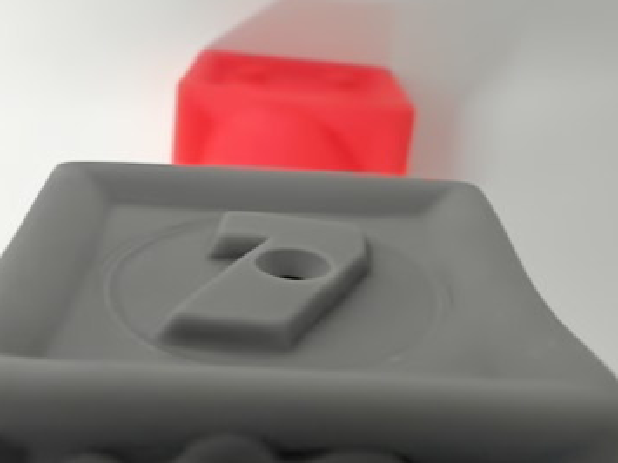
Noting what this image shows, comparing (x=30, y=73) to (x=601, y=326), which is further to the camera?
(x=601, y=326)

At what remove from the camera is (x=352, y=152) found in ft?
0.660

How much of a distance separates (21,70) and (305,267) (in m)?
0.179

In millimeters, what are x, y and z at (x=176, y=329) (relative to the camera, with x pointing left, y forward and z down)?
(12, 78, 9)

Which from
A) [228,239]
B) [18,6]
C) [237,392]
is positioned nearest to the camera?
[237,392]

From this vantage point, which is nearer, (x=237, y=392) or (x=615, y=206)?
(x=237, y=392)

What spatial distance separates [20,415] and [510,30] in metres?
0.202

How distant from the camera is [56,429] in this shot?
7.0cm

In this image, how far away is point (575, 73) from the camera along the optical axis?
0.812 ft

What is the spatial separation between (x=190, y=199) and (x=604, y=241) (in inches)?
7.50

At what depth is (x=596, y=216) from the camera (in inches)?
10.32

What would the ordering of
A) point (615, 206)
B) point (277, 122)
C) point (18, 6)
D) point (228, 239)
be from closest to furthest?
point (228, 239) → point (277, 122) → point (18, 6) → point (615, 206)

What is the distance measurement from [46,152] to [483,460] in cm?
20.4

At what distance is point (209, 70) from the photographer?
0.702 ft

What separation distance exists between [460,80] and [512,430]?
0.607ft

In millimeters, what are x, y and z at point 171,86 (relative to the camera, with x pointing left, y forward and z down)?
(39, 246, -41)

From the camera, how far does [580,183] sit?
259 millimetres

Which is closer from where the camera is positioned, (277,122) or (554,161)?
(277,122)

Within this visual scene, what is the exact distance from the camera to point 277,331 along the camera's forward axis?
7.8 cm

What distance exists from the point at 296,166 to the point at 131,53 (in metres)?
0.071

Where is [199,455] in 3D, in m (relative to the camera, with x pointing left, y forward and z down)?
(0.009, 0.072, 0.018)

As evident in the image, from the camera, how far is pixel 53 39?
0.241 meters

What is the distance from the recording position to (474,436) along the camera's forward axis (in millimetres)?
73
